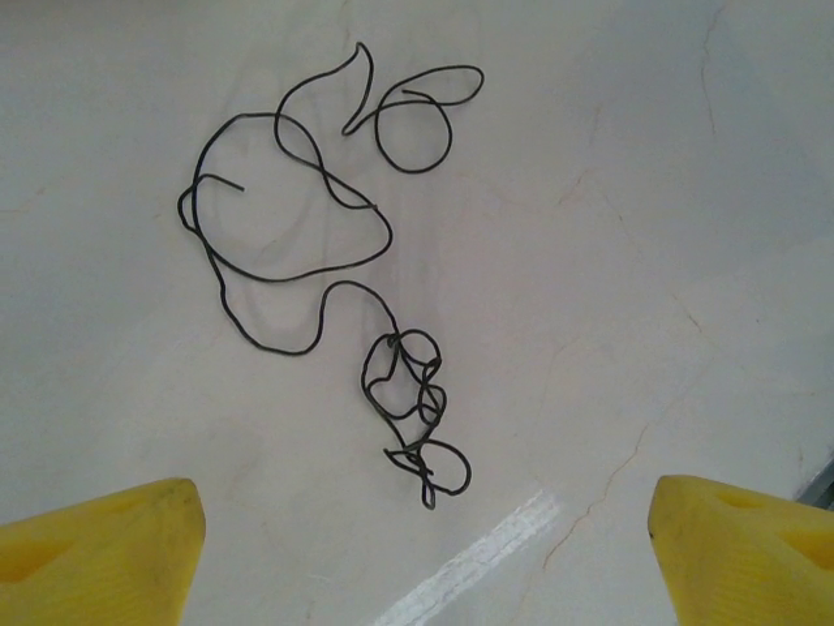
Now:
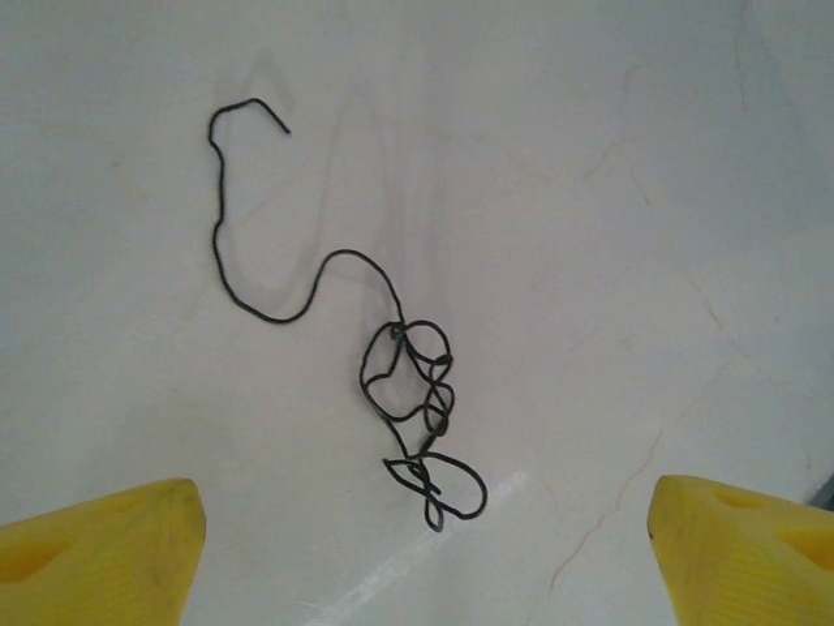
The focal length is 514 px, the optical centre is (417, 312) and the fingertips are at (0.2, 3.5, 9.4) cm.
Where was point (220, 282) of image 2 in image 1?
[244, 333]
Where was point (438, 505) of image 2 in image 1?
[432, 486]
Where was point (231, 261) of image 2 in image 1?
[249, 315]
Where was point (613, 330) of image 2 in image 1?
[593, 336]
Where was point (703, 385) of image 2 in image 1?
[685, 384]
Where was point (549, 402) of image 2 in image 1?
[535, 401]
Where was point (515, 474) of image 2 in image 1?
[507, 465]
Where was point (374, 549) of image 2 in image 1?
[380, 528]
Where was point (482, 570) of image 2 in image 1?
[478, 549]
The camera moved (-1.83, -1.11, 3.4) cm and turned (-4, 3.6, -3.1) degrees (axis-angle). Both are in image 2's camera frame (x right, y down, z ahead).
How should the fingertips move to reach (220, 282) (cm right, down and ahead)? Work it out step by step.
Same point in image 1: (244, 333)
Lens distortion: small
Without the rotation = (244, 333) rotated by (4, -3.6, 3.1) degrees = (207, 287)
Parallax in x = 207 - 220 = -13 px
Pixels from centre = 207 - 417 = -210 px
Depth = (focal length * move right - pixels from centre * move ahead) / parallax = (514 * (-1.83) - (-210) * 3.4) / (-13) = (-940.62 - (-714)) / (-13) = -226.62 / (-13) = 17.4 cm
Right of the camera = (x - centre x) * depth / focal length = (220 - 417) * 17.4 / 514 = -6.7 cm
Down from the camera = (y - centre y) * depth / focal length = (282 - 312) * 17.4 / 514 = -1.0 cm
From the fingertips = (right, down, depth) - fingertips = (-6.7, -1.0, 17.4) - (0.2, 3.5, 9.4) = (-6.9, -4.5, 8.0) cm
Between the fingers? no
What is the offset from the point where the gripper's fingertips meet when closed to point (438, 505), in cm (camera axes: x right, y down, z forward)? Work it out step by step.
Same point in image 1: (432, 486)
Lens distortion: small
Without the rotation = (432, 486) rotated by (4, -3.6, 3.1) degrees = (391, 447)
Parallax in y = 447 - 505 = -58 px
Pixels from centre = 447 - 312 = 135 px
Depth = (focal length * move down - pixels from centre * move ahead) / parallax = (514 * (-1.11) - 135 * 3.4) / (-58) = (-570.54 - 459) / (-58) = -1029.54 / (-58) = 17.8 cm
Right of the camera = (x - centre x) * depth / focal length = (438 - 417) * 17.8 / 514 = 0.7 cm
Down from the camera = (y - centre y) * depth / focal length = (505 - 312) * 17.8 / 514 = 6.7 cm
From the fingertips = (right, down, depth) - fingertips = (0.7, 6.7, 17.8) - (0.2, 3.5, 9.4) = (0.5, 3.2, 8.4) cm
Between the fingers? no
